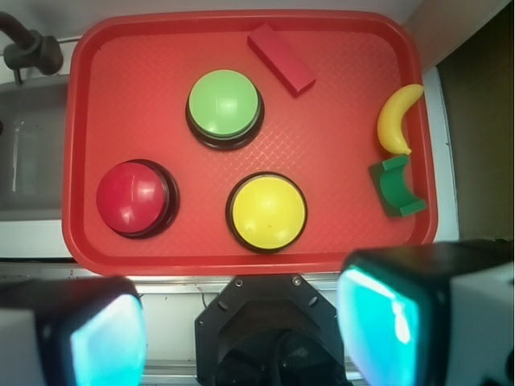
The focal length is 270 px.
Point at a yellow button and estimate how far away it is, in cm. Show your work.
Pixel: (267, 211)
Opposite edges: (226, 212), (306, 212)
Apparent size = 306 - 226 = 80 px
Actual size ≈ 7.9 cm
Depth = focal length × actual size / apparent size = 270 × 7.9 / 80 = 26.7 cm
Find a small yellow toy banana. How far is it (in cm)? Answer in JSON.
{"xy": [398, 117], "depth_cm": 27.7}
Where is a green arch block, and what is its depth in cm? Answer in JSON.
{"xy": [395, 186], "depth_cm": 28.1}
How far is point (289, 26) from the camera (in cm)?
30.3
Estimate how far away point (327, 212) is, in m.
0.290
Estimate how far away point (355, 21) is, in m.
0.301
